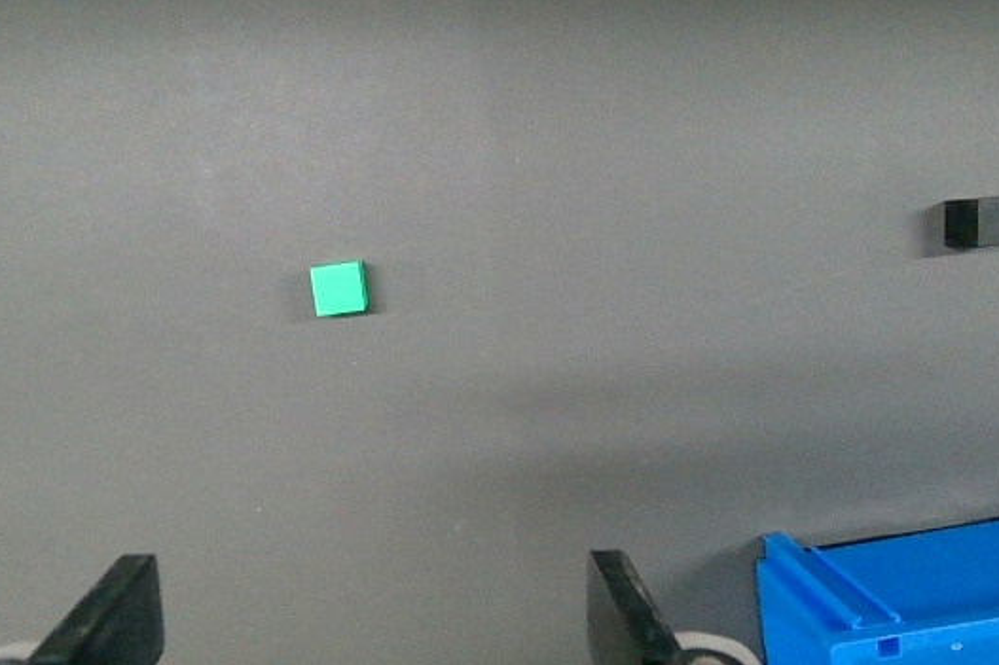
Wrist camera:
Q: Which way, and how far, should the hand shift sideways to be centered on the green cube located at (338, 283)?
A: Left 0.051 m
